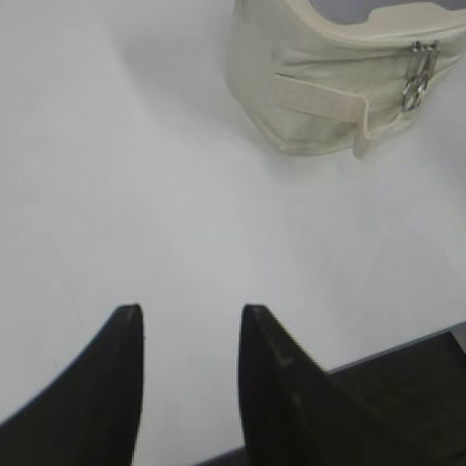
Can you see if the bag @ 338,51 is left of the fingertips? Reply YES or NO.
NO
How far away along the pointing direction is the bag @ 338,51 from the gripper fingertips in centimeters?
26.6 cm
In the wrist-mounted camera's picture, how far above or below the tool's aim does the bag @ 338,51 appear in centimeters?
up: 4.5 cm
